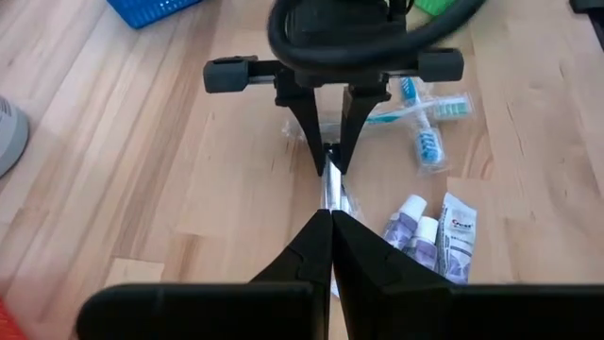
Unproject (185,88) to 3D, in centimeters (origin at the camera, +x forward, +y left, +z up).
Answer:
(31.7, 12.4, 8.8)

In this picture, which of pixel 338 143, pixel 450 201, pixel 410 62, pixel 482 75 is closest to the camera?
pixel 410 62

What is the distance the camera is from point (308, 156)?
0.285 metres

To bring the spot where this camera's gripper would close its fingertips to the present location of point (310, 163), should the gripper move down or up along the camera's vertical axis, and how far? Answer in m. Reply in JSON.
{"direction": "up", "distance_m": 0.027}

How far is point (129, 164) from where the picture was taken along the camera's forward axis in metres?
0.279

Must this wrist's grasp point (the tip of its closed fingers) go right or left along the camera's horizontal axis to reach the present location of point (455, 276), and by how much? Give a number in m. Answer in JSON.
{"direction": "right", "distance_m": 0.099}

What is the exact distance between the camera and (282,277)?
6.1cm

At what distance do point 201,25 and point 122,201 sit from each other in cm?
22.1

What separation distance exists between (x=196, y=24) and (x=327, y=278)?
378mm

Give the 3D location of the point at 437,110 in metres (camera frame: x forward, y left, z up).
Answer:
(0.292, -0.127, 0.059)

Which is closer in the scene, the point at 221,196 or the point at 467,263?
the point at 467,263

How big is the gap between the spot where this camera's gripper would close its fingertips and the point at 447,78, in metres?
0.159

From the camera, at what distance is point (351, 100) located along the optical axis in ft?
0.725

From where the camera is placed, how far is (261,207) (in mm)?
264

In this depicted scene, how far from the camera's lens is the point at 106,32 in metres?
0.350

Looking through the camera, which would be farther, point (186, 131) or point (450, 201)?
point (186, 131)

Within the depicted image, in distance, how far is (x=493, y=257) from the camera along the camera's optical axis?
9.79 inches

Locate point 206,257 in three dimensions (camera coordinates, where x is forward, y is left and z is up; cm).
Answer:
(24.5, 7.9, -6.8)

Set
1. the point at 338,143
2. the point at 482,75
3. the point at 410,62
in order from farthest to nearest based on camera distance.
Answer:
the point at 482,75 → the point at 338,143 → the point at 410,62

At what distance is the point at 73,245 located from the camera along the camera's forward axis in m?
0.248

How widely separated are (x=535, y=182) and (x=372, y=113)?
0.531ft

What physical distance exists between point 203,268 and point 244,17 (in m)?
0.289

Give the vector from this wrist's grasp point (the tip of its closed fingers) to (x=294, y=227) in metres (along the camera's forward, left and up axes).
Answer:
(0.147, 0.018, -0.026)

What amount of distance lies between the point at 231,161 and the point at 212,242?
0.075m

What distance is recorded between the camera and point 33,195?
0.265 m

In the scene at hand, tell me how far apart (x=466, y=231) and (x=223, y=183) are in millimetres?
207
